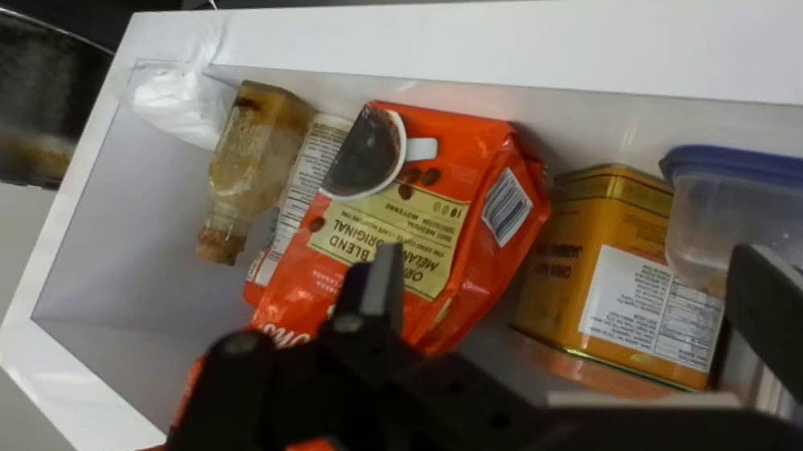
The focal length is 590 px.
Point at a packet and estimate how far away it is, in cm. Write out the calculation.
Location: (418, 209)
Edge pixels: (319, 194), (502, 293)
Span in the image = sqrt((502 - 319)^2 + (293 - 194)^2) = 208 px
True span ≈ 11.4 cm
Distance from the camera = focal length * true span / span in the image = 590 * 11.4 / 208 = 32.3 cm
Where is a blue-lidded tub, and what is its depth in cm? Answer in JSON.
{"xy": [748, 222], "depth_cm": 23.5}
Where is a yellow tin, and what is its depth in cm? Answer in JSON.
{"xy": [636, 230], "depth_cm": 30.3}
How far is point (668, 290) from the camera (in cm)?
30.2
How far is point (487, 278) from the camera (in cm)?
29.5
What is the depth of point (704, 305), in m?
0.306
